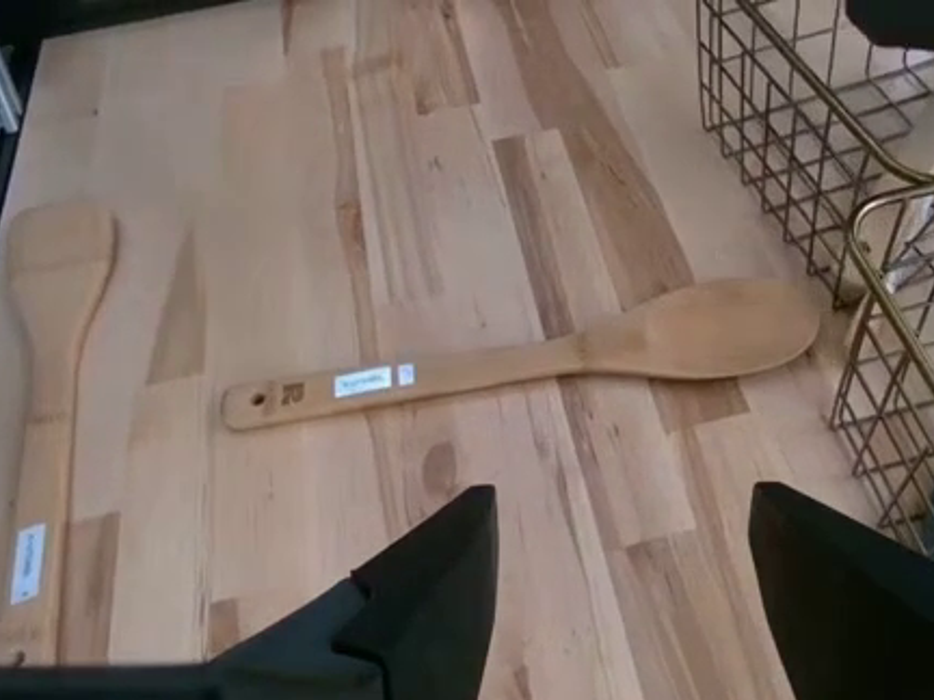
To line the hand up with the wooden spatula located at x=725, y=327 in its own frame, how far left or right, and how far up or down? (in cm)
Move the gripper 7.1 centimetres right and 4.3 centimetres down.
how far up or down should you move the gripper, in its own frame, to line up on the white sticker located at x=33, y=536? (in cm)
The up/down move of the end effector in its own frame that lines it up with the white sticker located at x=33, y=536 is 12.4 centimetres down.
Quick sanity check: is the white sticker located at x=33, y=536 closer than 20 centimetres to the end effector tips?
Nope.
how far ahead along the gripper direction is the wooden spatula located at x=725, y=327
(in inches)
10.2 inches forward.
